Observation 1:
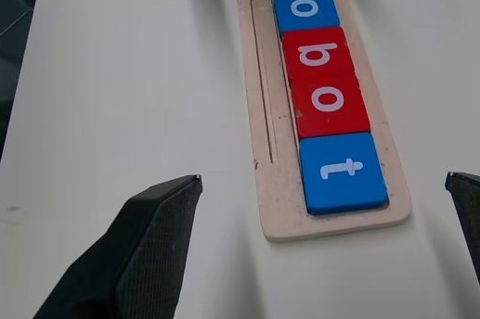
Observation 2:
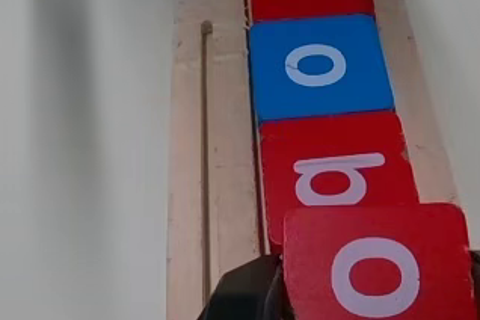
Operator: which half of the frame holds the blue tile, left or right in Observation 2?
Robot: right
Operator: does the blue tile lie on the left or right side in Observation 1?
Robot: right
